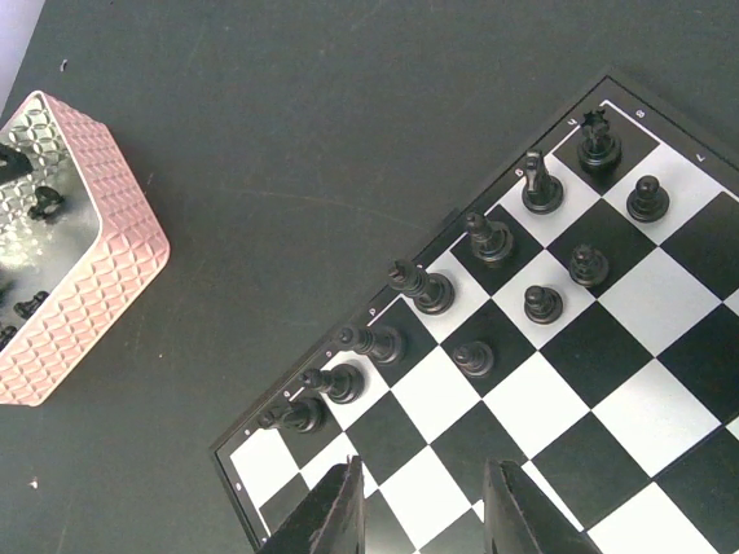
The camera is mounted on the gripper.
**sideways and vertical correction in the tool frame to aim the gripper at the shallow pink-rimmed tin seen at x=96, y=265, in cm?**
left by 20.1; down by 3.9

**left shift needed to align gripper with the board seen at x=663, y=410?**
no

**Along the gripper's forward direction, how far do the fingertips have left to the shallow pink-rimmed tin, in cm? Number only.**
21.8

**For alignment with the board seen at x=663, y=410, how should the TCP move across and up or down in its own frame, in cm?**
right by 9.0; down by 4.3

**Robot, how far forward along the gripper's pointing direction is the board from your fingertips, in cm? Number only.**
8.2

